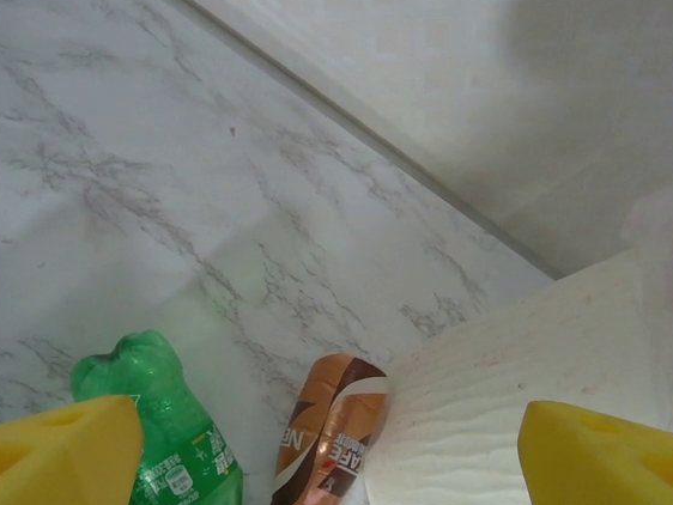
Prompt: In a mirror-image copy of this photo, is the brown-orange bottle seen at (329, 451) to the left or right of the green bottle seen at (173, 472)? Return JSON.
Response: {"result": "left"}

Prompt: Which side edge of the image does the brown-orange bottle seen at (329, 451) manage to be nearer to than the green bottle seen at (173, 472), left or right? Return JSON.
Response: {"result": "right"}

